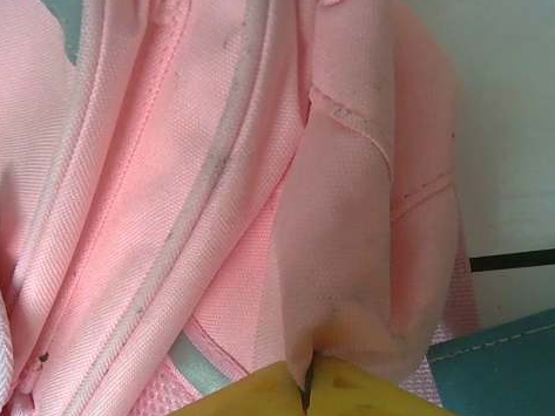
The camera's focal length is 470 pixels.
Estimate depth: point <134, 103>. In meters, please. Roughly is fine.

0.13

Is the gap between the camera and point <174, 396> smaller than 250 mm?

yes

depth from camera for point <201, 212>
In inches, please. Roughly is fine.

5

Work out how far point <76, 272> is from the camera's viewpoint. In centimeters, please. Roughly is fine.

14

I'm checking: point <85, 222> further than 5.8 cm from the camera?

yes

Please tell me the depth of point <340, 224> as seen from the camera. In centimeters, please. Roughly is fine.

9

